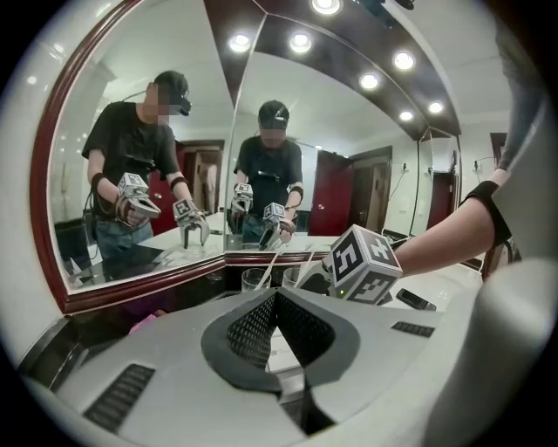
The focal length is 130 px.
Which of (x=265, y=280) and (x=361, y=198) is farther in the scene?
(x=361, y=198)

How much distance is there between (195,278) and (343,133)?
2188 mm

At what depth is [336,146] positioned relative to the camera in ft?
6.309

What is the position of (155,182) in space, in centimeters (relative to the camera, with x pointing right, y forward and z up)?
(-159.7, 135.3, 50.8)

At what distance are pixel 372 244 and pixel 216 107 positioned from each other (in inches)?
75.52

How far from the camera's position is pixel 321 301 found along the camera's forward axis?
0.237 ft

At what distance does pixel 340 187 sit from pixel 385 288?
2.151 meters

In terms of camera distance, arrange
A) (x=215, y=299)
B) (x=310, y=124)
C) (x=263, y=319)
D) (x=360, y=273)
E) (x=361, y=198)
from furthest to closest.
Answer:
(x=361, y=198) → (x=310, y=124) → (x=215, y=299) → (x=360, y=273) → (x=263, y=319)

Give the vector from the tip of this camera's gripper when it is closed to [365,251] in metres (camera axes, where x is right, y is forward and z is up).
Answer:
(0.090, 0.016, 0.020)

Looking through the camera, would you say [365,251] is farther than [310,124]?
No

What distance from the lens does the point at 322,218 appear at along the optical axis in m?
1.977

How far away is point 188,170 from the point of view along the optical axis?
6.188ft

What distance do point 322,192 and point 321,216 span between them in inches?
14.21

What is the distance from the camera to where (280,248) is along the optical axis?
14.20 inches

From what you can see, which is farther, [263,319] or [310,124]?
[310,124]

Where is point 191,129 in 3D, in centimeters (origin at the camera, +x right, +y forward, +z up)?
(-130.7, 159.0, 142.0)

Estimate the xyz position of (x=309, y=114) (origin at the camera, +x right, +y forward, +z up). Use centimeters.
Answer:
(40.0, 130.2, 127.6)

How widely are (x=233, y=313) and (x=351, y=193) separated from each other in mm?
2437

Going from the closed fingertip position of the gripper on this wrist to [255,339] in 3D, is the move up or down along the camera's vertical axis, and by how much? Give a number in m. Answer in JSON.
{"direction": "down", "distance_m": 0.020}

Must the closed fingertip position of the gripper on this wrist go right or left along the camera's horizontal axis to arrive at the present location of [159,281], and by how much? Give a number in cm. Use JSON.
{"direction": "left", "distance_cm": 24.0}

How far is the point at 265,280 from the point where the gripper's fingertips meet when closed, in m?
0.256

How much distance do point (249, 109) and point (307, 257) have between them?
70.69 inches

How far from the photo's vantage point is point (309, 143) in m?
1.910

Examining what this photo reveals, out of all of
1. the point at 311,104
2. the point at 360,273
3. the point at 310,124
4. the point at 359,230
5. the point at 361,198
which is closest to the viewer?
the point at 360,273

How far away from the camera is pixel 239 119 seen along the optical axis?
1.431 meters

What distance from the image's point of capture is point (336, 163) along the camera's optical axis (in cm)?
188.2

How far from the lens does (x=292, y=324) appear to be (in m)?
0.075
